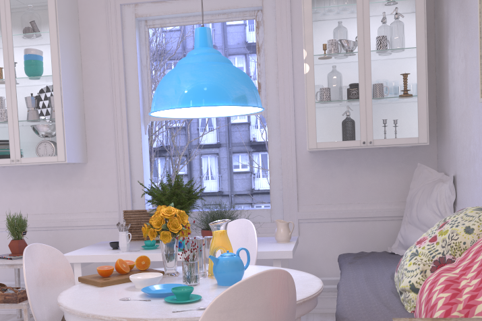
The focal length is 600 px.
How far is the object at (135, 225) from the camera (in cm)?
453.7
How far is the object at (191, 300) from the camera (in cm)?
232.3
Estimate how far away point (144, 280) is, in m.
2.608
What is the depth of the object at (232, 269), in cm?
261.9
